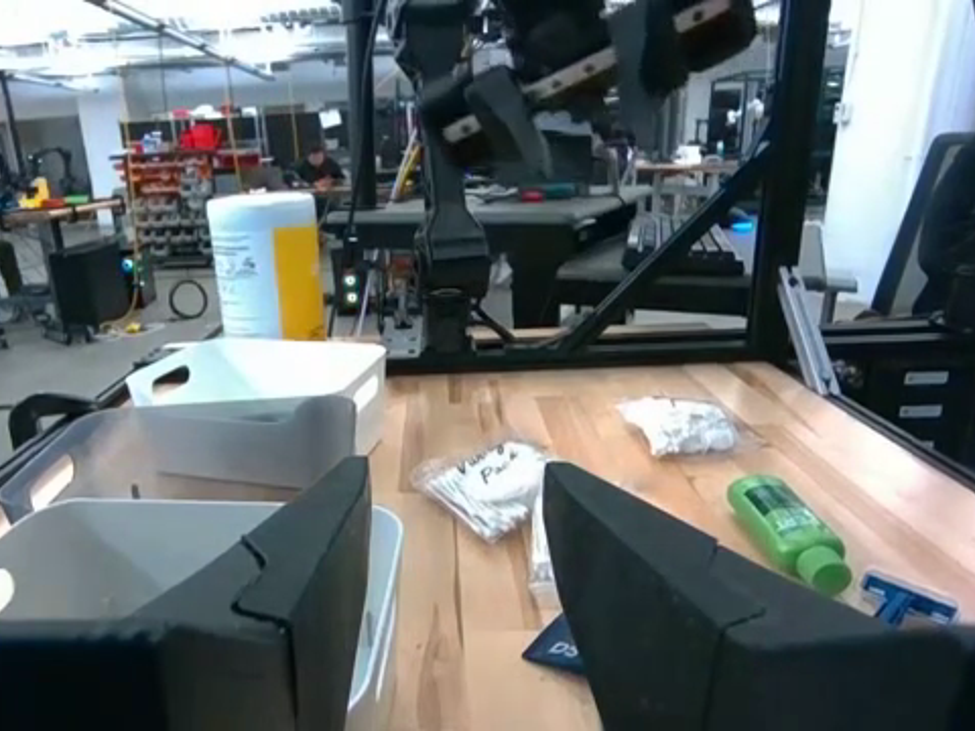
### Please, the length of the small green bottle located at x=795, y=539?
Approx. 0.081 metres

